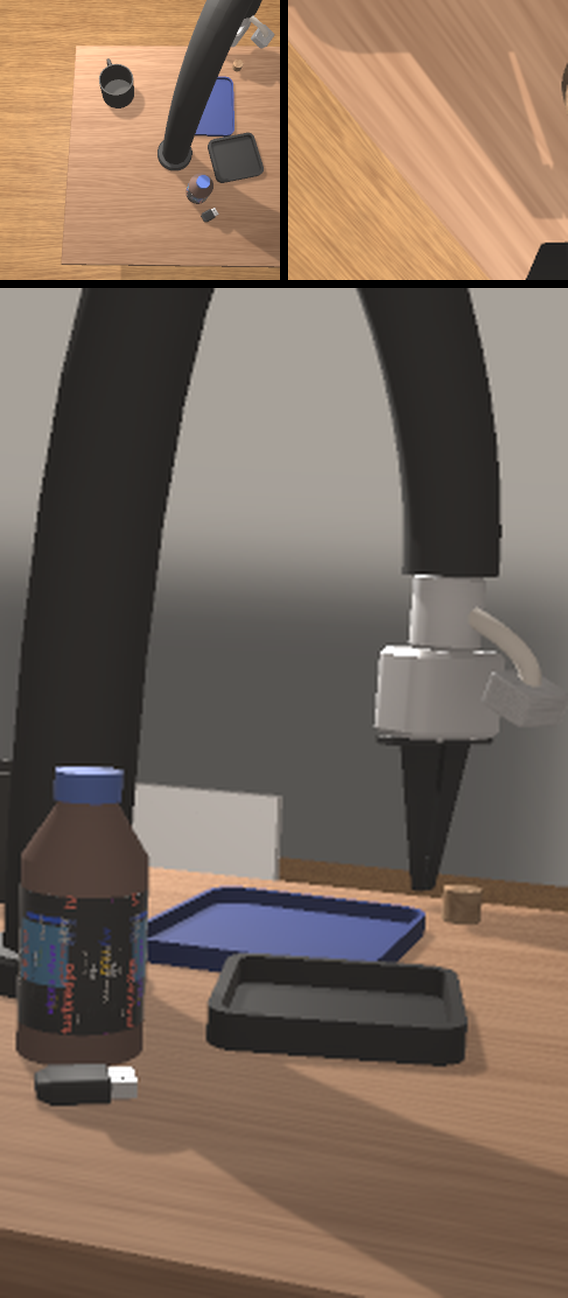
- distance camera to pixel (471, 180): 0.15 metres
- distance camera to pixel (542, 217): 0.15 metres
- pixel (554, 235) depth: 0.15 metres
- pixel (371, 85) observed depth: 0.15 metres
- pixel (328, 33) depth: 0.15 metres
- dist pixel (371, 85) to pixel (328, 33): 0.02 metres
